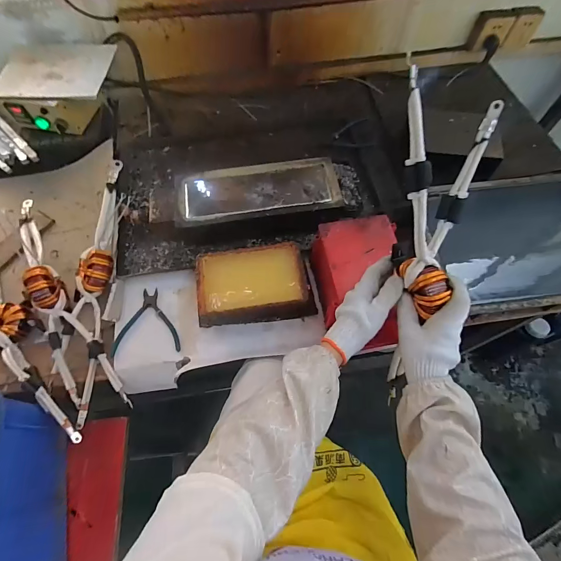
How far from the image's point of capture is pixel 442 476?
1.188ft

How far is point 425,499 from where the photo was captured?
1.207 ft

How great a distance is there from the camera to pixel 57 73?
2.574 feet

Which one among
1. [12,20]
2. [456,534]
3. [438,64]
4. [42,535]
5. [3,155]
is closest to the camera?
[456,534]

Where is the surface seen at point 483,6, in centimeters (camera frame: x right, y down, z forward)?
(57.5, -77.4, 92.7)

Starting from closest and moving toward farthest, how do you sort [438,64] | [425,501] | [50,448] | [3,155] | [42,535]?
[425,501] → [42,535] → [50,448] → [3,155] → [438,64]

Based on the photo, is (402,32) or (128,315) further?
(402,32)

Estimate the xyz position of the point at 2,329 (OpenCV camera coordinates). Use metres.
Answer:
(-0.532, 0.094, 0.616)

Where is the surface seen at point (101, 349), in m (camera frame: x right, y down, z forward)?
(-0.348, 0.135, 0.624)

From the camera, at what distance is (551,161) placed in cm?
84.7

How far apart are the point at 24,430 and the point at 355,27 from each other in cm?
122.5

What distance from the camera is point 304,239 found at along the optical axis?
71.6cm

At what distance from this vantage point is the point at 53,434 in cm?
56.7

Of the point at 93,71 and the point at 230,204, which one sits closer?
the point at 230,204

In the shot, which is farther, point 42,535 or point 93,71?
point 93,71

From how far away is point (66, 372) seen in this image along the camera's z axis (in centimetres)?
60.9

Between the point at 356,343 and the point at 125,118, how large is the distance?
0.913m

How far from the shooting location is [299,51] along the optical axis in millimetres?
1006

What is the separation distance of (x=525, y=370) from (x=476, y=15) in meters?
1.338

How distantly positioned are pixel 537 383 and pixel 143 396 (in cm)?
157.9

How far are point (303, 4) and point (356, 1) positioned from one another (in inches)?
5.92

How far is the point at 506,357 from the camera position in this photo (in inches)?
55.10

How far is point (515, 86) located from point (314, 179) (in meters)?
1.179
